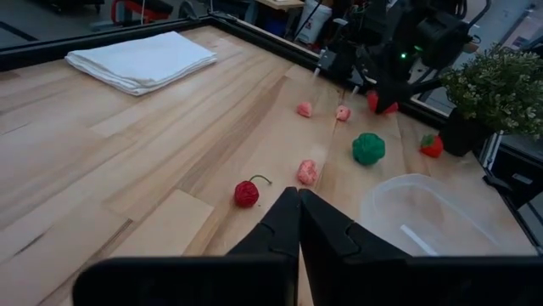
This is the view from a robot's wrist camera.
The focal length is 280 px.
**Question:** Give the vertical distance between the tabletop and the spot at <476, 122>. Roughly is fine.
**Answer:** 9 centimetres

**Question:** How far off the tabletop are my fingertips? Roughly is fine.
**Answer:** 14 centimetres

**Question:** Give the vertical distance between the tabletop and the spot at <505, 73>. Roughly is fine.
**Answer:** 18 centimetres

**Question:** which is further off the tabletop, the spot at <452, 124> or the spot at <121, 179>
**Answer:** the spot at <452, 124>

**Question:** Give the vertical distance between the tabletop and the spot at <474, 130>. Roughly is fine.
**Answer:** 7 centimetres

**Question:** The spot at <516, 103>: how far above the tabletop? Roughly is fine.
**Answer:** 15 centimetres

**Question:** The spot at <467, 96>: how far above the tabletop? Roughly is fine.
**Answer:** 12 centimetres

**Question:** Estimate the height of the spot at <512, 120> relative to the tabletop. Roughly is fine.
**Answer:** 13 centimetres

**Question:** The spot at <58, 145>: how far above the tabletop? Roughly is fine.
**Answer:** 0 centimetres

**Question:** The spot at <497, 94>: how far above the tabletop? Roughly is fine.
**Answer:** 15 centimetres

